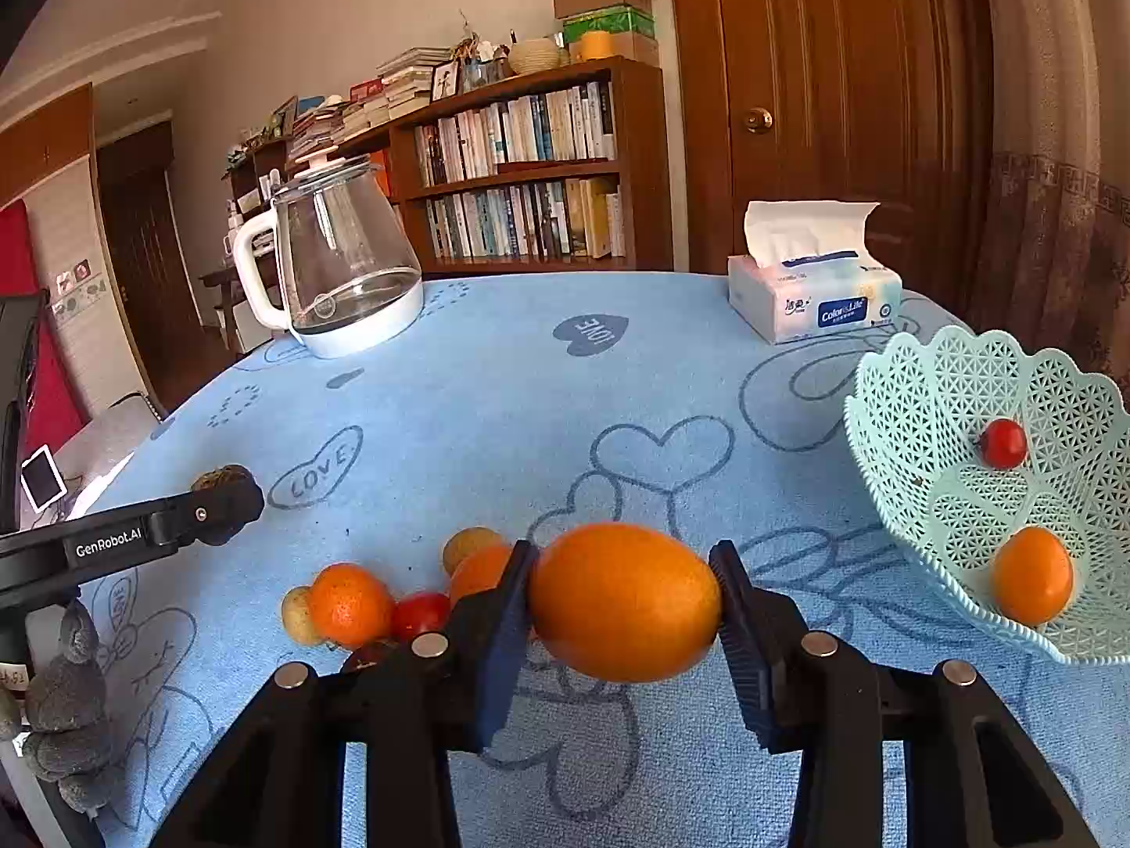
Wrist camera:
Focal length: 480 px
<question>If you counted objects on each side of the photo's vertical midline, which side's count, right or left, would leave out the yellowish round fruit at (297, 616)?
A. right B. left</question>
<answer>A</answer>
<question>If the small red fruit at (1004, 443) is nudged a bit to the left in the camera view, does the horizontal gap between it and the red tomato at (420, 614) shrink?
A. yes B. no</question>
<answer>A</answer>
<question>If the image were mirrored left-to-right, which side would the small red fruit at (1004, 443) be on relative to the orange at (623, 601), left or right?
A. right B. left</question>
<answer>B</answer>
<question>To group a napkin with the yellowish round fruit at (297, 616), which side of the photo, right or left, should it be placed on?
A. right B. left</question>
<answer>B</answer>
